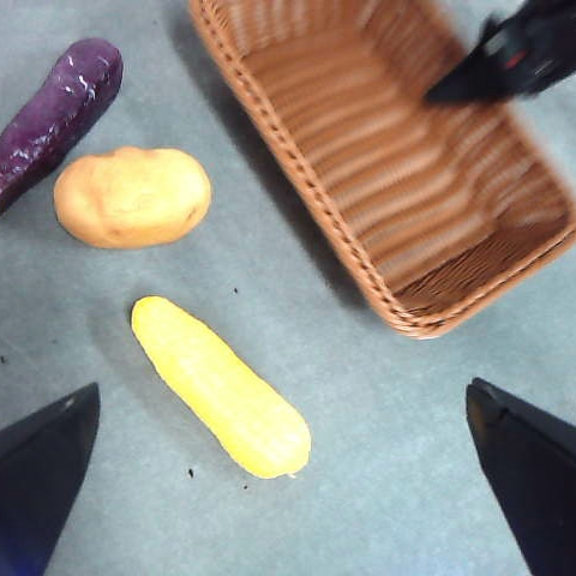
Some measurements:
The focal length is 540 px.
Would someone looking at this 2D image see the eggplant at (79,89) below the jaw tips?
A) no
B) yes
A) no
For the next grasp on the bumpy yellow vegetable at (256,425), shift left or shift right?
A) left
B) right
A) left
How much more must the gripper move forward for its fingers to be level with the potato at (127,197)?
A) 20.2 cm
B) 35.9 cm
A) 20.2 cm
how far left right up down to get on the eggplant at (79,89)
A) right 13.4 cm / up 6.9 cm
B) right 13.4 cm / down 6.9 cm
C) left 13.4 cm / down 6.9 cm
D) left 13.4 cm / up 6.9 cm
D) left 13.4 cm / up 6.9 cm
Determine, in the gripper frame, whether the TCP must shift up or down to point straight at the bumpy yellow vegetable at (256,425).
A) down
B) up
A) down
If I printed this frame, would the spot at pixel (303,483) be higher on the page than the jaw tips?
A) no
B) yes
A) no
